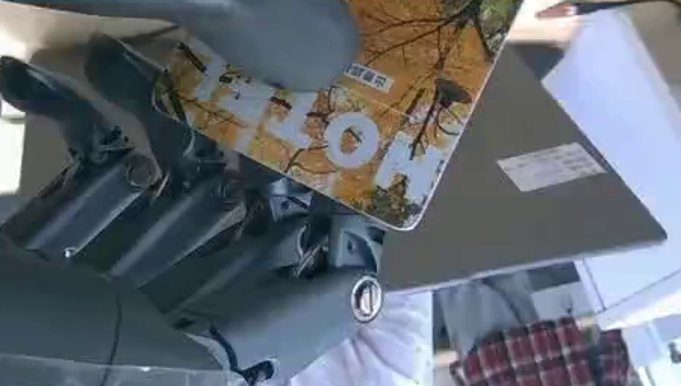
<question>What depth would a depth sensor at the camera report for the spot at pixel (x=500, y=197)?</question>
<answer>39 centimeters.</answer>
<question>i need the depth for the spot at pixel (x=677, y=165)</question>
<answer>51 centimeters.</answer>
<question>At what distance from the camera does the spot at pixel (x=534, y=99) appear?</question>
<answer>46 centimeters.</answer>
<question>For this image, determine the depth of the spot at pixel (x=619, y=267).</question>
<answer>59 centimeters.</answer>
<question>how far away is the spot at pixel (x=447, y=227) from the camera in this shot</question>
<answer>37 centimeters.</answer>
